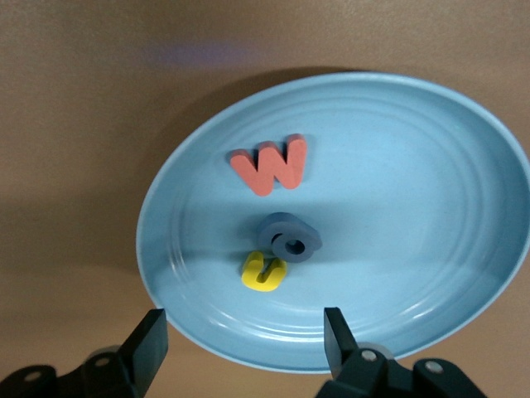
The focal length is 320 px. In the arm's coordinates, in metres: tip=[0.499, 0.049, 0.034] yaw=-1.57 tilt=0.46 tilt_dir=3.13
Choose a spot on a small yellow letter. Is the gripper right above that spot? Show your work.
Small yellow letter: at (264, 275)
Going straight down, the gripper lands at: (247, 277)
Offset right in the image ≈ 0.009 m
Offset up in the image ≈ -0.003 m
Image right, in the arm's axes = (cos(yaw), sin(yaw)) = (cos(-1.57), sin(-1.57)) = (0.001, -1.000)
Image up, in the arm's axes = (-sin(yaw), cos(yaw)) = (1.000, 0.001)
Move = offset right * image right + offset up * image up = 0.009 * (0.001, -1.000) + (-0.003) * (1.000, 0.001) = (-0.003, -0.009) m
Target = tip + move = (0.499, 0.049) + (-0.003, -0.009) = (0.496, 0.040) m
Distance to move = sqrt((-0.003)^2 + (-0.009)^2) = 0.009 m
Lined up (within 0.02 m)? 0.009 < 0.02, so yes
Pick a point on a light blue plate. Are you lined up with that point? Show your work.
Light blue plate: at (431, 274)
Going straight down, the gripper lands at: (247, 277)
Offset right in the image ≈ 0.111 m
Offset up in the image ≈ -0.006 m
Image right, in the arm's axes = (cos(yaw), sin(yaw)) = (cos(-1.57), sin(-1.57)) = (0.001, -1.000)
Image up, in the arm's axes = (-sin(yaw), cos(yaw)) = (1.000, 0.001)
Move = offset right * image right + offset up * image up = 0.111 * (0.001, -1.000) + (-0.006) * (1.000, 0.001) = (-0.006, -0.111) m
Target = tip + move = (0.499, 0.049) + (-0.006, -0.111) = (0.493, -0.062) m
Distance to move = sqrt((-0.006)^2 + (-0.111)^2) = 0.111 m
Lined up (within 0.02 m)? 0.111 >= 0.02, so no
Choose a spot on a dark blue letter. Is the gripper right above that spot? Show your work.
Dark blue letter: at (287, 239)
Going straight down, the gripper lands at: (247, 277)
Offset right in the image ≈ 0.022 m
Offset up in the image ≈ 0.028 m
Image right, in the arm's axes = (cos(yaw), sin(yaw)) = (cos(-1.57), sin(-1.57)) = (0.001, -1.000)
Image up, in the arm's axes = (-sin(yaw), cos(yaw)) = (1.000, 0.001)
Move = offset right * image right + offset up * image up = 0.022 * (0.001, -1.000) + 0.028 * (1.000, 0.001) = (0.028, -0.022) m
Target = tip + move = (0.499, 0.049) + (0.028, -0.022) = (0.527, 0.027) m
Distance to move = sqrt(0.028^2 + (-0.022)^2) = 0.036 m
Lined up (within 0.02 m)? 0.036 >= 0.02, so no
